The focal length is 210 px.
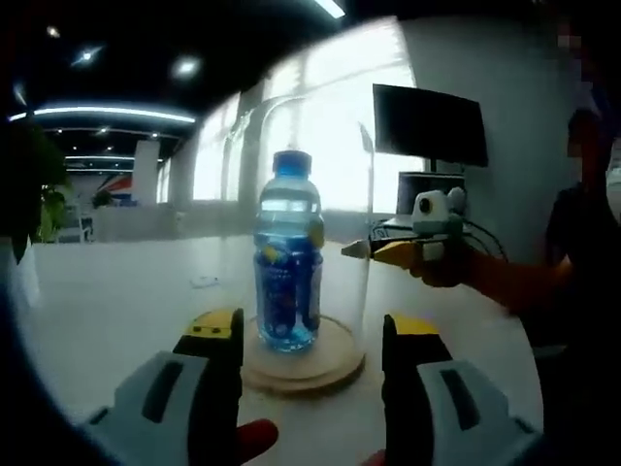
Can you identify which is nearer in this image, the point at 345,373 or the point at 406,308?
the point at 345,373

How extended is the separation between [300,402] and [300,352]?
6.3cm

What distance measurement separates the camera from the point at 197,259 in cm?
59.2

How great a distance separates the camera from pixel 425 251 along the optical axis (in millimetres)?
216

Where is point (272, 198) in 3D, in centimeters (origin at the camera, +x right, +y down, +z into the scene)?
(-3.9, -2.5, 18.0)

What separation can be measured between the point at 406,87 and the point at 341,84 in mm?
853

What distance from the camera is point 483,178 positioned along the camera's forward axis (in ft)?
2.88

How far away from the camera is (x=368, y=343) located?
0.24 metres

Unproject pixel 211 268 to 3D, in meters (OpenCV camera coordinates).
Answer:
(-0.297, 0.120, 0.523)

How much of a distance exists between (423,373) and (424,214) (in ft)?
0.93

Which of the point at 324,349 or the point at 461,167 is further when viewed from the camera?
the point at 461,167

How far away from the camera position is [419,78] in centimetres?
101.6

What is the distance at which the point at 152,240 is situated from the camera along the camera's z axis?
80.8 centimetres

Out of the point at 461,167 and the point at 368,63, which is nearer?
the point at 461,167

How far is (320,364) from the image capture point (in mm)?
178

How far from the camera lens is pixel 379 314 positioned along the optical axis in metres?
0.32

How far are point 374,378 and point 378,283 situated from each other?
32.9 centimetres

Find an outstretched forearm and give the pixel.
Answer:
[505, 282]
